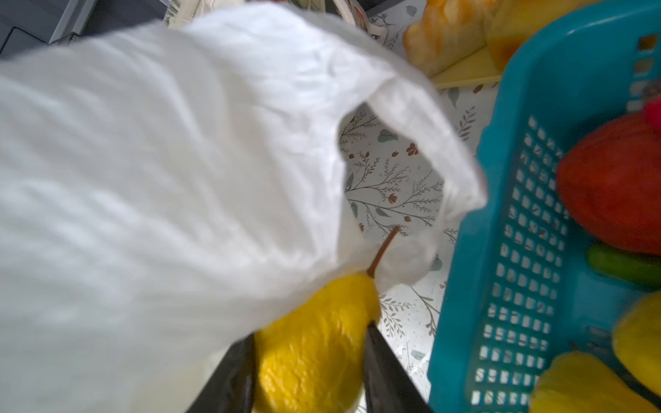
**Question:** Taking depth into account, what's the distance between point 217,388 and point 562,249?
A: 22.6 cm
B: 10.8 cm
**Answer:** A

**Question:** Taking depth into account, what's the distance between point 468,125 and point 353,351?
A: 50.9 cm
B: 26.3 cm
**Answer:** B

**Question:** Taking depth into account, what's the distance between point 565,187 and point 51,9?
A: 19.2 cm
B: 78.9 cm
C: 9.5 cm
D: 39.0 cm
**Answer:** B

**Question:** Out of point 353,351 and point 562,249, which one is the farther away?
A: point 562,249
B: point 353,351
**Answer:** A

